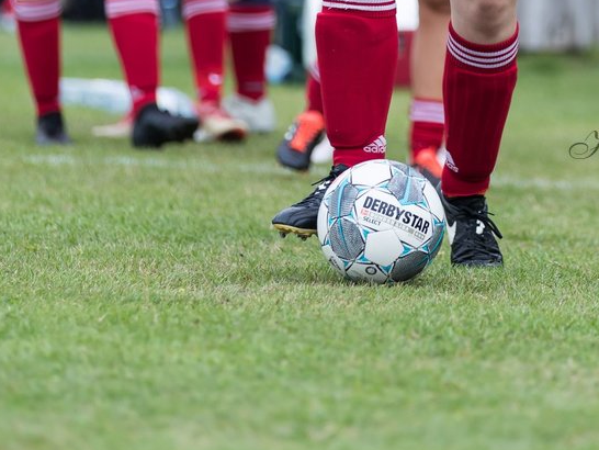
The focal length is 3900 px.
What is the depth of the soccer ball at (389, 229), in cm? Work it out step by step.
Endpoints: (317, 221), (446, 221)
Actual size ≈ 25.3 cm
Apparent size = 446 - 317 = 129 px
Depth = focal length × actual size / apparent size = 3900 × 25.3 / 129 = 764.9 cm
